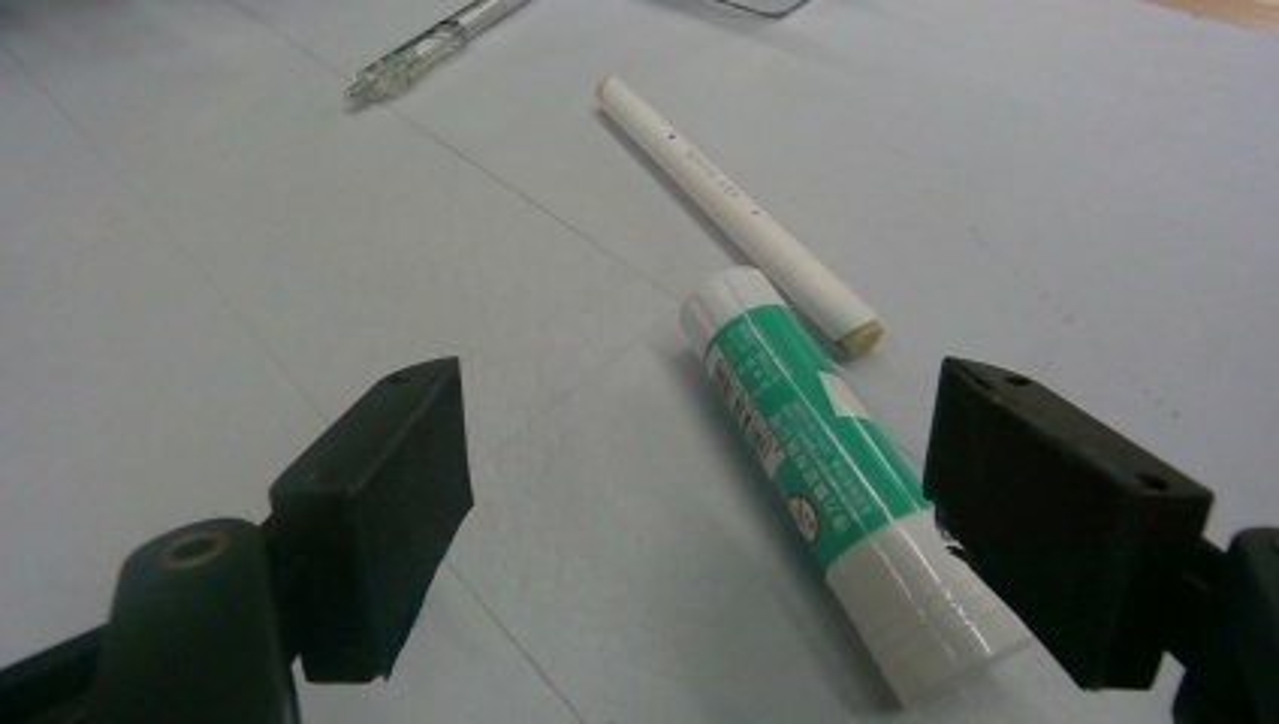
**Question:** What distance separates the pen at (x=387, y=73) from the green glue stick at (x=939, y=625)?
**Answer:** Roughly 0.268 metres.

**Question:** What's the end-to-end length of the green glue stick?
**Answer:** Roughly 0.096 metres.

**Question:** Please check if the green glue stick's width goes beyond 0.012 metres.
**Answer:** Yep.

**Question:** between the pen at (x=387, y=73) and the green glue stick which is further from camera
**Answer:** The pen.

